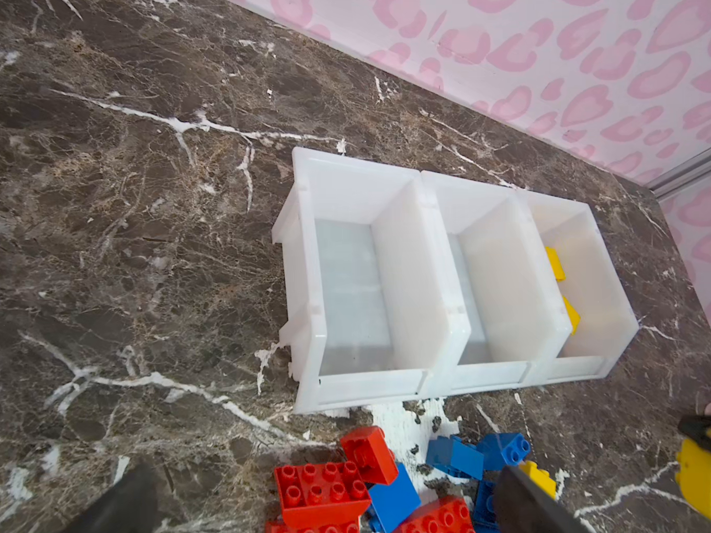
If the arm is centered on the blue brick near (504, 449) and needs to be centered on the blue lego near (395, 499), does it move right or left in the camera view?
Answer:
Left.
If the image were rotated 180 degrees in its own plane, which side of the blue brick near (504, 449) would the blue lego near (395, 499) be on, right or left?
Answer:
Right.
